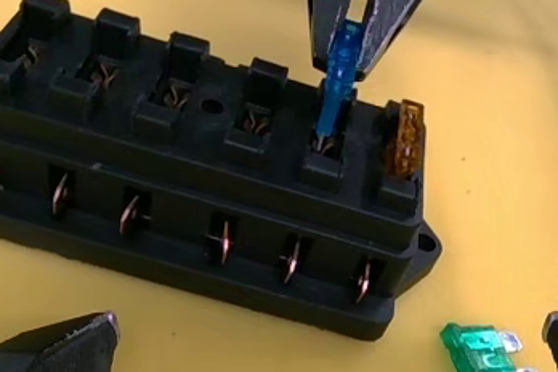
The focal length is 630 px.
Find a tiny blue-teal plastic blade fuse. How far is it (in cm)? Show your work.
Pixel: (340, 53)
Edge pixels: (328, 140), (351, 20)
Span in pixels = sqrt((351 - 328)^2 + (140 - 20)^2) = 122 px
Real span: about 2.3 cm
Depth = focal length * real span / span in pixels = 630 * 2.3 / 122 = 11.9 cm
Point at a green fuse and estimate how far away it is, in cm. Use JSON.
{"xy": [493, 364], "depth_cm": 12.6}
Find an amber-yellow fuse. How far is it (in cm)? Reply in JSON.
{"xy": [408, 138], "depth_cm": 12.3}
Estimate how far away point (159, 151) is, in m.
0.117
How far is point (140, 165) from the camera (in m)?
0.120
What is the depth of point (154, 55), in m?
0.135
